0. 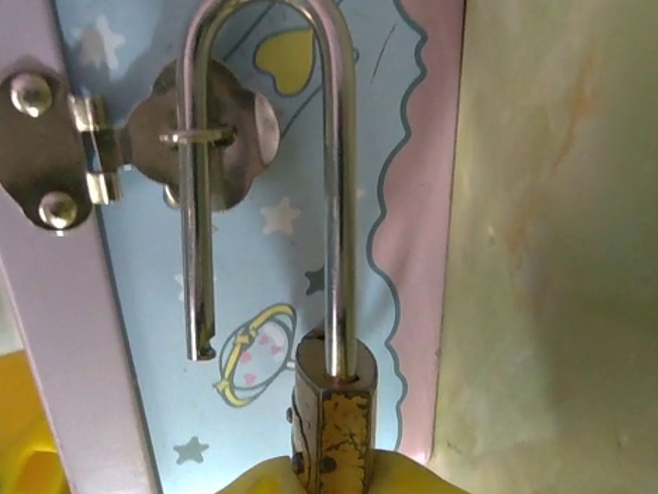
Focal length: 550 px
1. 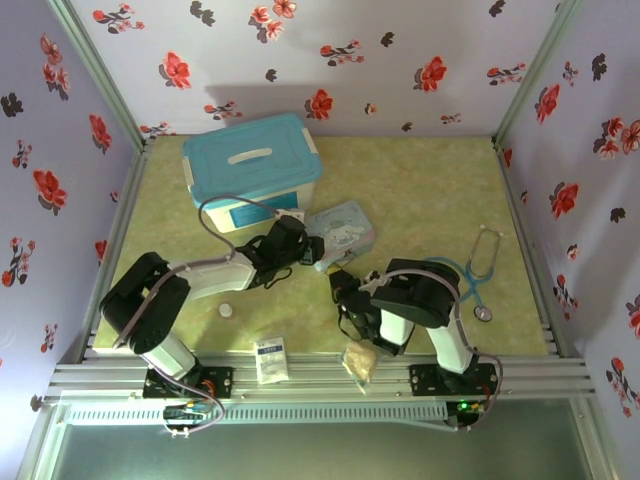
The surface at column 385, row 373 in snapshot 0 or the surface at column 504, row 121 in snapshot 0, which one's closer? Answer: The surface at column 504, row 121 in snapshot 0.
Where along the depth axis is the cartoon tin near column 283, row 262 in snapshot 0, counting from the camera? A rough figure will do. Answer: 4 in.
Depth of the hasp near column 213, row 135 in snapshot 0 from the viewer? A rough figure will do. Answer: 3 in.
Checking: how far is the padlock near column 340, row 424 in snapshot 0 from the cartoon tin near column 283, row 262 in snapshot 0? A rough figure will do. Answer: 1 in.
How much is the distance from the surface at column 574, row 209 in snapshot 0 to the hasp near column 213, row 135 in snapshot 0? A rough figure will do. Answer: 2 in.
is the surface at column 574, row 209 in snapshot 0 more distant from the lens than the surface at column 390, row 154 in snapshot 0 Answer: No.
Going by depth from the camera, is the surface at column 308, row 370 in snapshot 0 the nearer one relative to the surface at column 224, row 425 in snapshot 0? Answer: Yes.
